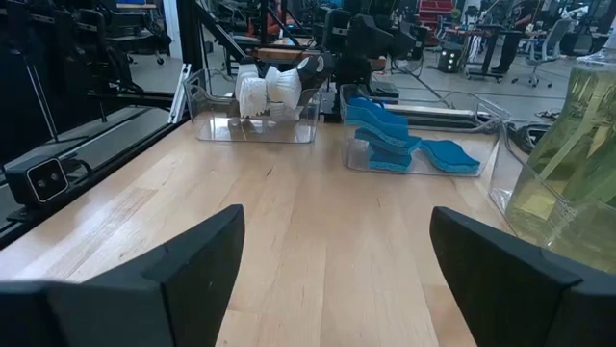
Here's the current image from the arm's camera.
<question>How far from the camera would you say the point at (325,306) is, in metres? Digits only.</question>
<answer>0.248</answer>
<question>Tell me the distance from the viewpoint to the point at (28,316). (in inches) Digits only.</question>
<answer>1.4</answer>
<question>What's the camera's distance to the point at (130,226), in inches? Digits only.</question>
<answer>12.7</answer>
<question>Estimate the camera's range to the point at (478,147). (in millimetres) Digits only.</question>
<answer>527</answer>
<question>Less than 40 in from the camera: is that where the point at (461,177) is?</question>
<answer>yep</answer>
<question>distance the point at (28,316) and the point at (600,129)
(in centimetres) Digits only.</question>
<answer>42.5</answer>
